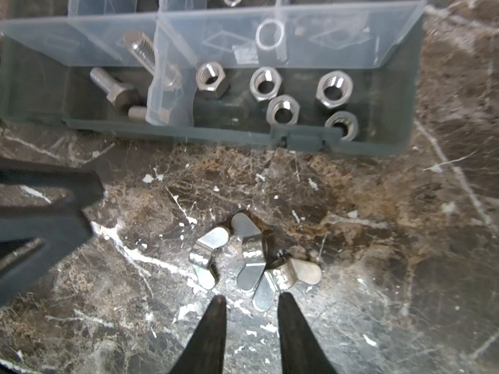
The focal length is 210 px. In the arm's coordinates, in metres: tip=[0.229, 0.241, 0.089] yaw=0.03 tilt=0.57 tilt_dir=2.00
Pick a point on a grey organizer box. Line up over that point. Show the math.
Grey organizer box: pixel (48, 92)
Going straight down, the gripper lands at: (271, 262)
Error right in the image ≈ -0.207 m
Error up in the image ≈ 0.137 m
Image right, in the arm's axes = (cos(yaw), sin(yaw)) = (cos(0.03), sin(0.03)) = (1.000, 0.030)
Image up, in the arm's axes = (-sin(yaw), cos(yaw)) = (-0.030, 1.000)
Move = error right × image right + error up × image up = -0.207 × (1.000, 0.030) + 0.137 × (-0.030, 1.000) = (-0.211, 0.131) m
New position = tip + move = (0.229, 0.241) + (-0.211, 0.131) = (0.018, 0.372) m
Distance to move = √((-0.211)² + 0.131²) = 0.248 m
Already lined up (within 0.02 m)? 0.248 ≥ 0.02, so no
